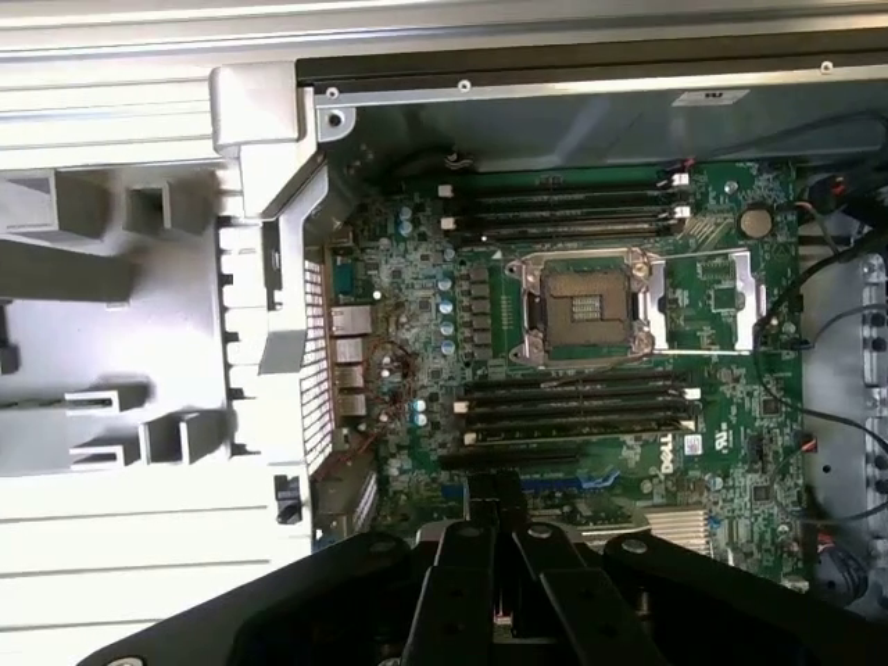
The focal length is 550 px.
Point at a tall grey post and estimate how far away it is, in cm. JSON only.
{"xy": [35, 271], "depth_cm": 27.9}
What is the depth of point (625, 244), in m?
0.355
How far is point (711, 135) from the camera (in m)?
0.304
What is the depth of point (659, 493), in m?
0.364
